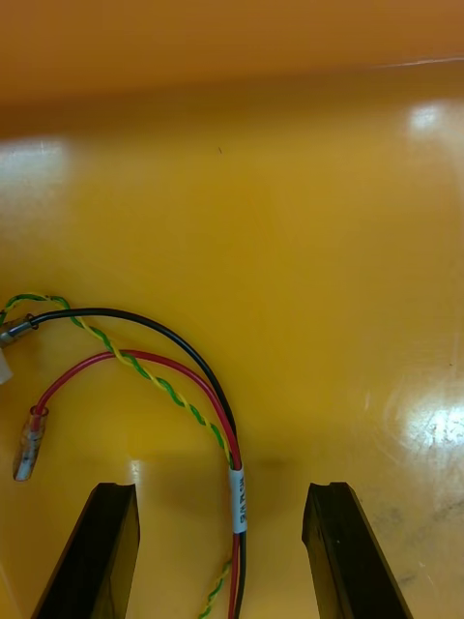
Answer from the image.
Depth estimate for pixel column 273, row 284, please. No need to be exact. About 10 centimetres
What's the camera's distance to pixel column 205, row 414? No need to be exact. About 11 centimetres
Verify: pixel column 416, row 314 has smaller depth from the camera than pixel column 41, row 548. Return a boolean. True
How far does pixel column 396, row 191 sit from pixel column 136, row 512? No need to be exact. About 10 centimetres
So is pixel column 211, row 93 further from the camera than 4 centimetres, would you say? Return a boolean. True
What's the camera's distance to pixel column 136, row 512? No need to be exact. About 10 centimetres
